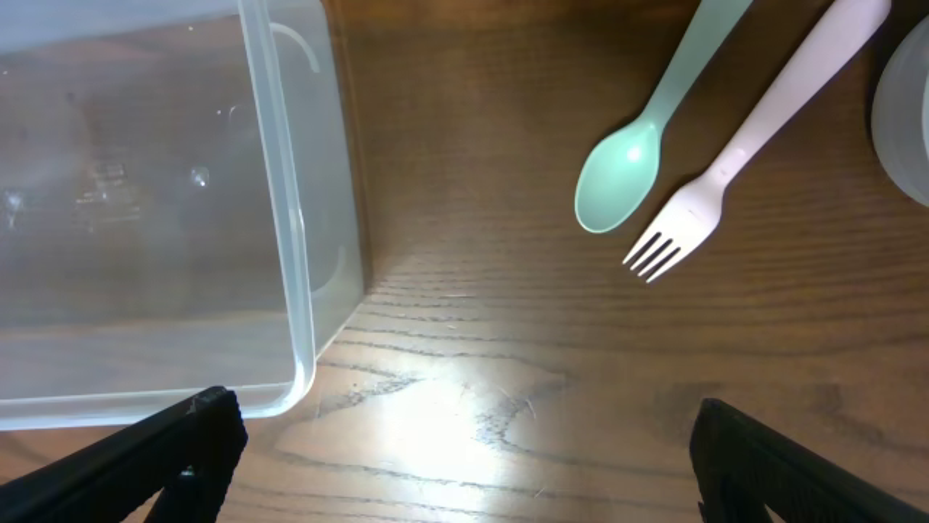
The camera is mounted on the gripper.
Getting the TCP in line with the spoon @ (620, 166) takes 7.6 cm to the right and 1.8 cm up.
